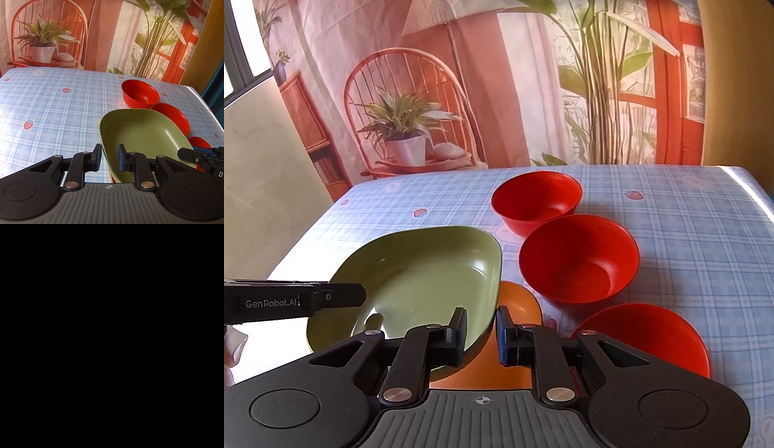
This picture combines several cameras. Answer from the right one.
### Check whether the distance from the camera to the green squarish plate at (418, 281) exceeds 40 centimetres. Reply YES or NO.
NO

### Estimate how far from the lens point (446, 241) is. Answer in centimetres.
20.5 centimetres

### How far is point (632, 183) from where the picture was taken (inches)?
16.8 inches

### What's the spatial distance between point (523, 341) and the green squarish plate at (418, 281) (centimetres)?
12.7 centimetres

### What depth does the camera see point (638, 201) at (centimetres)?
38.4 centimetres

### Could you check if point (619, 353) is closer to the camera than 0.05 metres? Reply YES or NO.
NO

